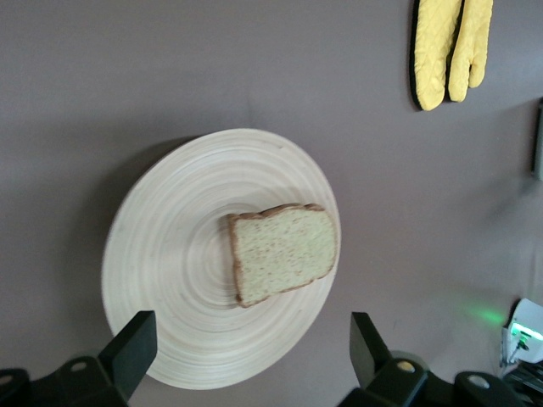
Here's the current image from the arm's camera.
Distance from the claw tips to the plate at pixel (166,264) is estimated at 0.202 m.
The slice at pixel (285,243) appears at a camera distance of 0.407 m.
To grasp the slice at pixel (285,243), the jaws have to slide right.
